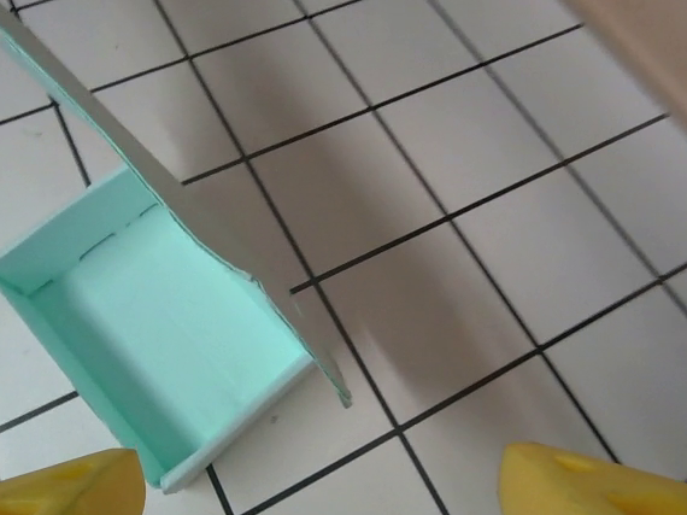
In the photo, does the tray at (152,326) appear to the left of the hand? Yes or no?
Answer:
yes
Along the gripper's pointing direction, how far is the fingertip plane from the tray at (152,326), in cm?
Answer:
17.2 centimeters
